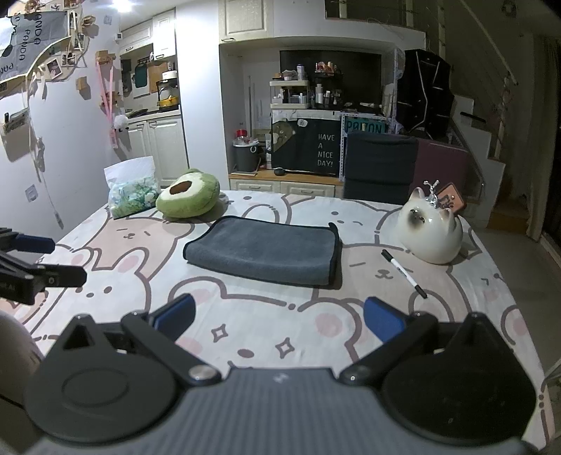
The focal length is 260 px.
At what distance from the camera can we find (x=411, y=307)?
1.330 ft

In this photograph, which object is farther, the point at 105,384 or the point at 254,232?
the point at 254,232

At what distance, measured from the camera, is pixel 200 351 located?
34.8 centimetres

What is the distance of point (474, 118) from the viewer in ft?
5.11

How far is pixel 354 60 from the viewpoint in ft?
6.35

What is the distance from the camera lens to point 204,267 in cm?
51.2

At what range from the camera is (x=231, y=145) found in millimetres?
2381

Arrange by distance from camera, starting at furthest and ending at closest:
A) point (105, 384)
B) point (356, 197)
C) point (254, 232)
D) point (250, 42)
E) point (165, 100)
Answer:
point (165, 100) > point (250, 42) > point (356, 197) > point (254, 232) > point (105, 384)

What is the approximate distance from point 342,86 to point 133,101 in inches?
100.87

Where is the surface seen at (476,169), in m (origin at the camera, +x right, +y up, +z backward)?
(1.756, 0.612, -1.797)

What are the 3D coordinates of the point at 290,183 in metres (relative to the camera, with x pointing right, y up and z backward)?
(0.091, 0.496, -2.343)

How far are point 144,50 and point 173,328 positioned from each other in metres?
3.22

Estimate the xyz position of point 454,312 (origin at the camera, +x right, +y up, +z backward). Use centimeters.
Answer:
(31.4, -13.5, -38.1)

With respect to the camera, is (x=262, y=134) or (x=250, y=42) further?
(x=262, y=134)

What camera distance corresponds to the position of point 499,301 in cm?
38.0

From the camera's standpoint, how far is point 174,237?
61.0cm

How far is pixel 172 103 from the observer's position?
2194 millimetres

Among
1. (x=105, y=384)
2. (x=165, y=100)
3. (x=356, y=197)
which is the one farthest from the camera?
(x=165, y=100)

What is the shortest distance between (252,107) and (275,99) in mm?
478

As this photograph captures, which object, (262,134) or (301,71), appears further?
(262,134)

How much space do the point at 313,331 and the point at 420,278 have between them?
0.25 metres

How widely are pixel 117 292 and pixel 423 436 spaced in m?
0.55

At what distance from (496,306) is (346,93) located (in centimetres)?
232.8
